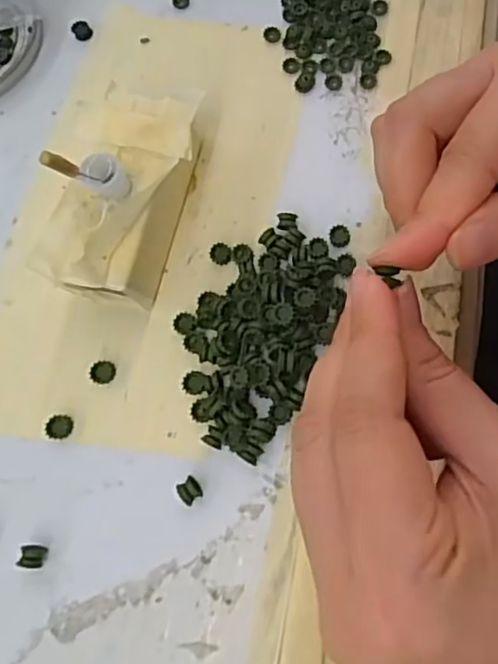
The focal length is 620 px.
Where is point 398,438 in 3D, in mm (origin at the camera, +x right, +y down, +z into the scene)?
(37, 23, 154)

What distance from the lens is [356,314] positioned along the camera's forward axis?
173mm

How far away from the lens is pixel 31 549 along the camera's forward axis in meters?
0.261

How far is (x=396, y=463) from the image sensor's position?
0.497 ft

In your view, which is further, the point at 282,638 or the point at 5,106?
the point at 5,106

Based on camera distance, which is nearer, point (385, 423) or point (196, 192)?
point (385, 423)

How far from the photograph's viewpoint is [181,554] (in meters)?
0.256

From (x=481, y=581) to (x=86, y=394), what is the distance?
171 mm

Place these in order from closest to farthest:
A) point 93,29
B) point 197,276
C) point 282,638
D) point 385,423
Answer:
point 385,423 → point 282,638 → point 197,276 → point 93,29

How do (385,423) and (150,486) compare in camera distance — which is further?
(150,486)

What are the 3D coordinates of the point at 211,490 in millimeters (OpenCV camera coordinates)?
(-11, 54, 256)

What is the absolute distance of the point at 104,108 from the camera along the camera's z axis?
0.253m

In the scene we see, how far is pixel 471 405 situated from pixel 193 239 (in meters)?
0.145

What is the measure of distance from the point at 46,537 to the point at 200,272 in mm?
109

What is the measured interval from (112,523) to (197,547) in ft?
0.108

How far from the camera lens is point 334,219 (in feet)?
0.852

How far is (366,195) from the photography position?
0.257 m

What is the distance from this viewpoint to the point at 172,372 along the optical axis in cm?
26.2

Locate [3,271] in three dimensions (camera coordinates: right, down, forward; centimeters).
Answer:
(-10.2, -3.1, 28.7)

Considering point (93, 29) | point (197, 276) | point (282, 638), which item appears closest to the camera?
point (282, 638)

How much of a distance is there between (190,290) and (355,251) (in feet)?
0.230

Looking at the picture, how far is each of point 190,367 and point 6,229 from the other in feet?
0.348

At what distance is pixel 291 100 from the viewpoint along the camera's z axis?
271 millimetres
